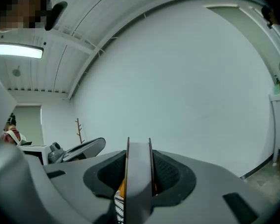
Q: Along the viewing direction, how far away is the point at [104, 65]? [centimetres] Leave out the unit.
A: 116.7
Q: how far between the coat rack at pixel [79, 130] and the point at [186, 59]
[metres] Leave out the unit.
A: 2.236
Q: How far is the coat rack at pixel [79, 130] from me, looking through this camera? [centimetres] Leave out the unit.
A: 140.8
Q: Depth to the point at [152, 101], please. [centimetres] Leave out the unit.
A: 77.1
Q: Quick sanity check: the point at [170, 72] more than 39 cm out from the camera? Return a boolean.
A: true
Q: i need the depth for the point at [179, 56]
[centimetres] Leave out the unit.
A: 62.2
